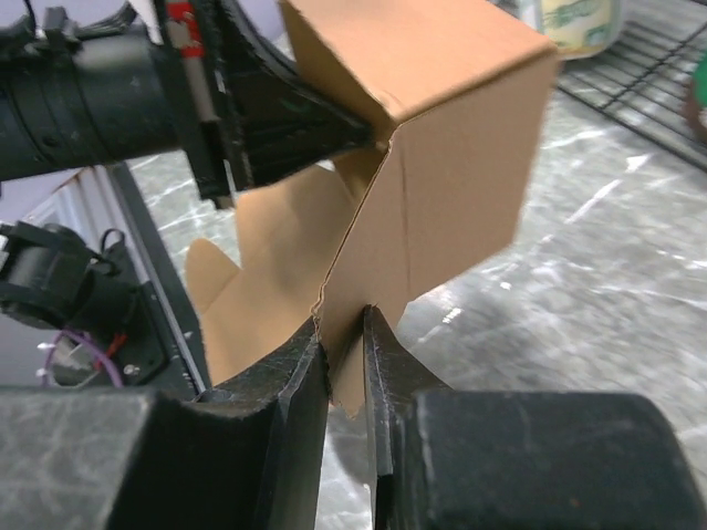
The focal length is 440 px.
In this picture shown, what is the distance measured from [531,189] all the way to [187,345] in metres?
0.377

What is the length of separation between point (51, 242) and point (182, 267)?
138 mm

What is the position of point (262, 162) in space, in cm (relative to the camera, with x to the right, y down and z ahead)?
(-4.8, -5.4, 22.9)

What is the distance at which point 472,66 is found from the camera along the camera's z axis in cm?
13.5

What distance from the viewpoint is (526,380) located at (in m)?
0.330

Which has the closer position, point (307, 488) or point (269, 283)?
point (307, 488)

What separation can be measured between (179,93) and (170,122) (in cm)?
2.2

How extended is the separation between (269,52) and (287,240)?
11.4 centimetres

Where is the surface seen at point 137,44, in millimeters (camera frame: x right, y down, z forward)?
(-89, -91, 179)

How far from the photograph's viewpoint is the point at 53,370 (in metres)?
0.499

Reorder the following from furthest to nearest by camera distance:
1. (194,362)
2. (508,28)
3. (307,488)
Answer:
(194,362)
(508,28)
(307,488)

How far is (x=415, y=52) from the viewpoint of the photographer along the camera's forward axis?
145mm

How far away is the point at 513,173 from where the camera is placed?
0.566 feet

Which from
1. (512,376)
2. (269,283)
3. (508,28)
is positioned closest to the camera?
(508,28)

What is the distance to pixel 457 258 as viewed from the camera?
0.651 ft

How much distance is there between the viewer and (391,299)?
17.4 cm

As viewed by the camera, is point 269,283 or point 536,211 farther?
point 536,211

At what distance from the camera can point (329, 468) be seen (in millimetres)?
353

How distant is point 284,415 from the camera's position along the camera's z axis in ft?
0.214

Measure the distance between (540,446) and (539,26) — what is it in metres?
0.471

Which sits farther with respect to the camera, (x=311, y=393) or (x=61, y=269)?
(x=61, y=269)

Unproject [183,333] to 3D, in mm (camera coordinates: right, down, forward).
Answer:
(-182, 73, 467)

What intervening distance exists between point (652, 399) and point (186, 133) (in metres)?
0.336
